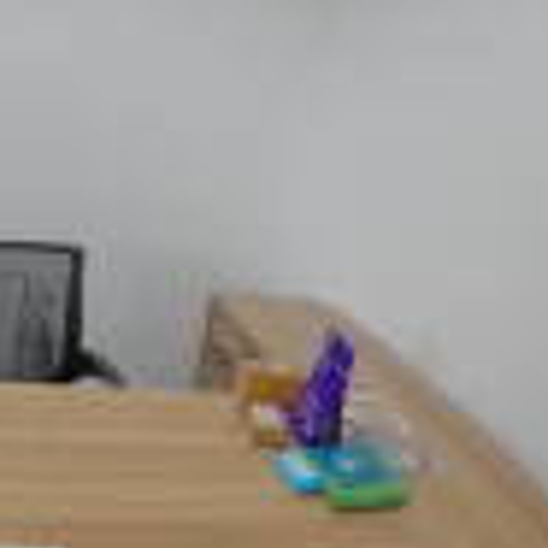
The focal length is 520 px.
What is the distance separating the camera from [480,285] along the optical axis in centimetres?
129.7

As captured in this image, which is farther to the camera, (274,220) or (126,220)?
(274,220)

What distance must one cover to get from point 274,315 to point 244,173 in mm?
693

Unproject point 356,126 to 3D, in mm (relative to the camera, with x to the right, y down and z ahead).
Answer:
(319, -555, 1847)

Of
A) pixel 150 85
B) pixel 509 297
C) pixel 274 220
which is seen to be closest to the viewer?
pixel 509 297

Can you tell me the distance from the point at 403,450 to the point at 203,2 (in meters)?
1.725

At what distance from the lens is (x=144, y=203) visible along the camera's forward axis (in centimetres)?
191.0

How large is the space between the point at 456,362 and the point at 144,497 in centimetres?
99.5

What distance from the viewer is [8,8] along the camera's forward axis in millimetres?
1521

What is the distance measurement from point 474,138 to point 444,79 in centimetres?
23.4

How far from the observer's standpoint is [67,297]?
1342mm

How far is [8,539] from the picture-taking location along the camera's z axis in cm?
46.5

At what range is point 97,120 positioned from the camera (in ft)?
5.787

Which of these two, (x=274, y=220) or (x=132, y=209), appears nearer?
(x=132, y=209)

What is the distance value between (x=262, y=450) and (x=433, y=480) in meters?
0.319

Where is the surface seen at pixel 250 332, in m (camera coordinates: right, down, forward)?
(-0.062, 0.155, 1.374)

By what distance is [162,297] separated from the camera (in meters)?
2.021

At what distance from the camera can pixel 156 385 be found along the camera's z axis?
209.5 centimetres

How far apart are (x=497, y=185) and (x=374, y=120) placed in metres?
0.622

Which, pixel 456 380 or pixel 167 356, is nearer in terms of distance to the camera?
pixel 456 380

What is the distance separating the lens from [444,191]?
1.444 meters

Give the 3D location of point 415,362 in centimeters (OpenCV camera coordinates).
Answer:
(42.8, 24.1, 149.3)

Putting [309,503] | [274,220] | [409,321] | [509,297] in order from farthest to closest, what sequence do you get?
1. [274,220]
2. [409,321]
3. [509,297]
4. [309,503]
